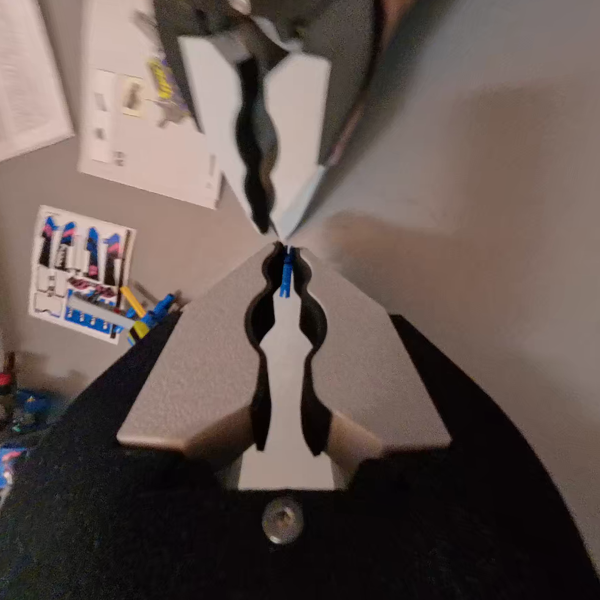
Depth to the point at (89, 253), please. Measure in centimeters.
24.4cm
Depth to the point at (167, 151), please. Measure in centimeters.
21.7cm
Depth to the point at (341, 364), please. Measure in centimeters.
8.2cm
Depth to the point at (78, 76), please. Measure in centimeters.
22.5cm
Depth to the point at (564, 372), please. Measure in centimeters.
20.0cm
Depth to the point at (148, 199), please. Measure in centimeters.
23.0cm
